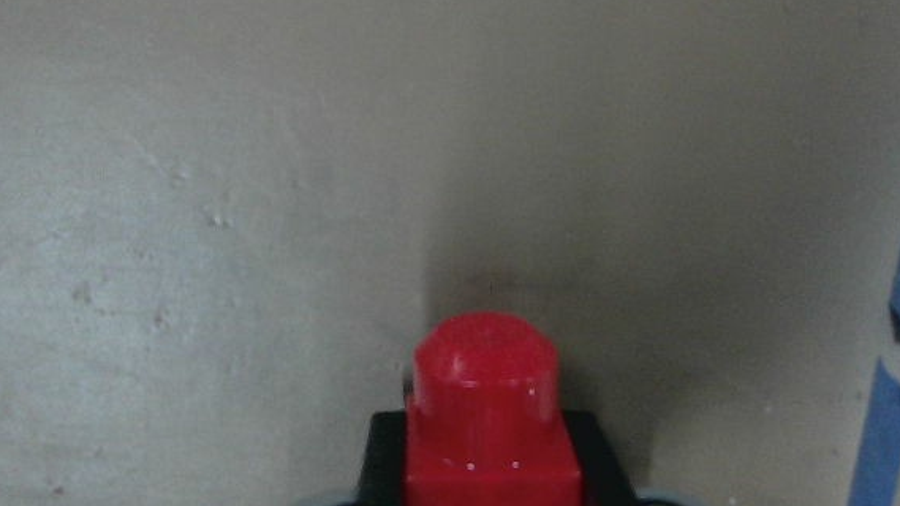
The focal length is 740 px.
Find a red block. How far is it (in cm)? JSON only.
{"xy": [491, 468], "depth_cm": 12.8}
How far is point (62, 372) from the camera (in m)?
0.161
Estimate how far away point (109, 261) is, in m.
0.155
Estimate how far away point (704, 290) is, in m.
0.154
